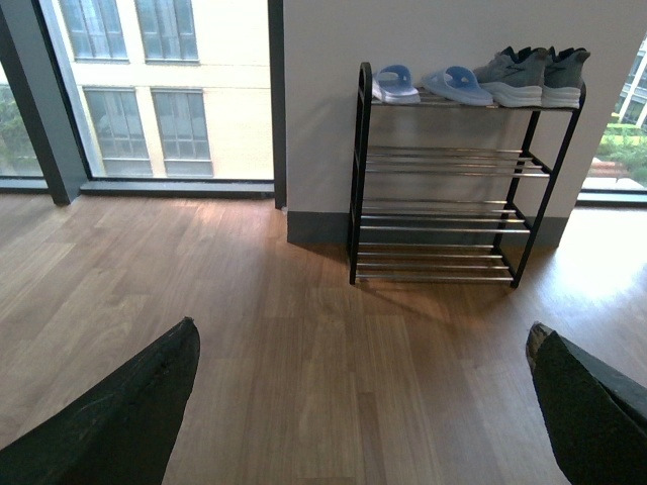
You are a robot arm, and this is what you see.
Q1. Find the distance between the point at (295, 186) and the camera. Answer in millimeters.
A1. That's 1226 mm.

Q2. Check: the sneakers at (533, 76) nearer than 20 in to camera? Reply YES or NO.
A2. NO

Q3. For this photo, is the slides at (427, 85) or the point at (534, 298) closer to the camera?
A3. Closer: the slides at (427, 85)

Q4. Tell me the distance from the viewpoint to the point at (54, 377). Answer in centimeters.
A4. 92.8 cm, roughly.

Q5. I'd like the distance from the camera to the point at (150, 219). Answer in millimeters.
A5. About 1498 mm from the camera.

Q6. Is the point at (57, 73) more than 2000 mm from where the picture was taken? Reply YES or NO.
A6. NO

